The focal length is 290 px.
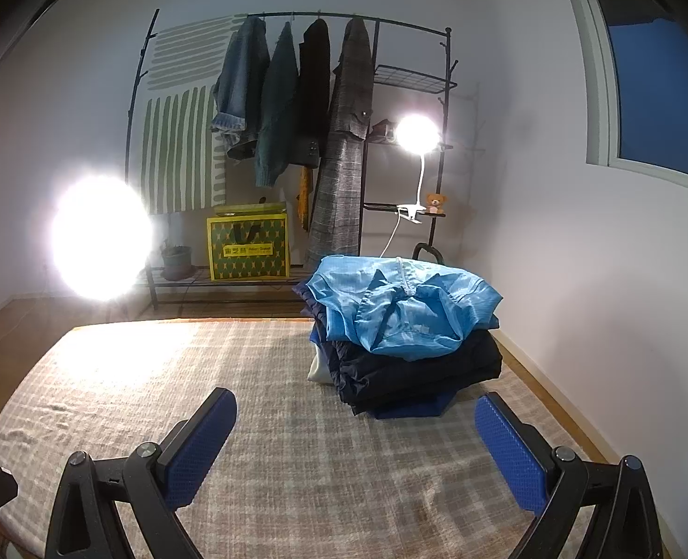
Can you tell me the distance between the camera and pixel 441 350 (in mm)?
396

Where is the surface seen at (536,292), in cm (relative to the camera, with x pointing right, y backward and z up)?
(85.1, -106.9, -3.8)

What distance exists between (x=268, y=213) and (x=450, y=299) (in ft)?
2.925

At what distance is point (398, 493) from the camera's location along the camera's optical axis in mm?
283

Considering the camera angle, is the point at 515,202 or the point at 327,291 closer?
the point at 327,291

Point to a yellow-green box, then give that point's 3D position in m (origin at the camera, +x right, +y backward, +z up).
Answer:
(248, 248), at (-0.392, -1.132, 0.129)

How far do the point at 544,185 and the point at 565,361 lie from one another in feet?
2.479

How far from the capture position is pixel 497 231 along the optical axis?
1.367 meters

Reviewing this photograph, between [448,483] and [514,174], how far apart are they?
4.607ft

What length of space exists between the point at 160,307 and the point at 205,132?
937 mm

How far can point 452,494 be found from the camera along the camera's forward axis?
27.5 centimetres

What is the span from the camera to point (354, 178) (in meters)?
1.041

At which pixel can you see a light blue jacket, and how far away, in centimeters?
(407, 309), 46.3 centimeters

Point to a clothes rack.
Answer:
[376,48]

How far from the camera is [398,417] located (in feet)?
1.367

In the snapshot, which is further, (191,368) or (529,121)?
(529,121)

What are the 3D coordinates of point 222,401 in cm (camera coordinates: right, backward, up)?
(-4.6, -9.4, -4.4)

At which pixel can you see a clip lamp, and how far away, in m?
(417, 134), 0.881 m

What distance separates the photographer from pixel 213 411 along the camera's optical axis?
0.086 m

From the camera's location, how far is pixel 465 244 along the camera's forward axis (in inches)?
67.21
